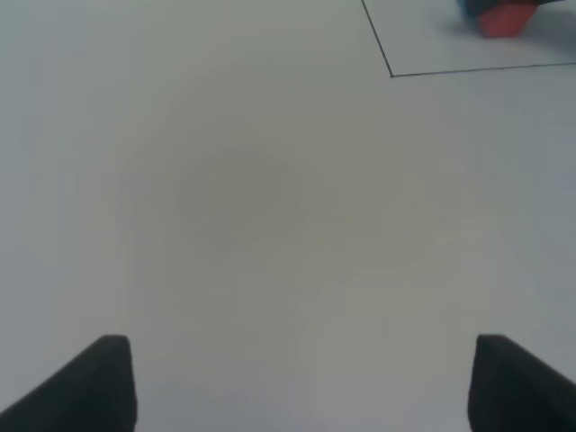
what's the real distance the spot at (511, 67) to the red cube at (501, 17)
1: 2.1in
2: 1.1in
1
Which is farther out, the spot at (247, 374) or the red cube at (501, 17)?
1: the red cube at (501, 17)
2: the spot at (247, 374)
1
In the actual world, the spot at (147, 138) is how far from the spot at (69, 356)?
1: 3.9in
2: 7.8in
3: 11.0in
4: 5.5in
2
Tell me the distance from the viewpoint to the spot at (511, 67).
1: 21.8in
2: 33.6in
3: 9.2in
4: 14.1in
1
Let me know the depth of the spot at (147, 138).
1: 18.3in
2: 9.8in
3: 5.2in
1
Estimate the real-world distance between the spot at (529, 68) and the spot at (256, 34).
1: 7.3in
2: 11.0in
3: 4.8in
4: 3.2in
2
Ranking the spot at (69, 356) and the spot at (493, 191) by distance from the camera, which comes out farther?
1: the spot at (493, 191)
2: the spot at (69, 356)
1
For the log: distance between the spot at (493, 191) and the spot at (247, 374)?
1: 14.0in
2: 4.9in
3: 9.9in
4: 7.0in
3
